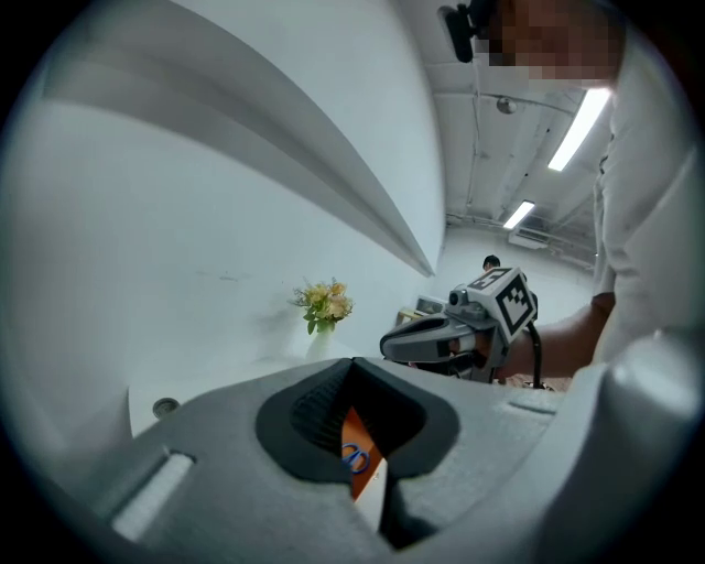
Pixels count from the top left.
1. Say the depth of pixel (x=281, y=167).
I'd say 16.0 inches.
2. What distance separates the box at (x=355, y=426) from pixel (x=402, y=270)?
Around 62.4 inches.
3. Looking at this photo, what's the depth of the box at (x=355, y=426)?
Its depth is about 13.2 inches.
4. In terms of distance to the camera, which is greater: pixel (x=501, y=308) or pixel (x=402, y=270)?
Pixel (x=402, y=270) is farther.
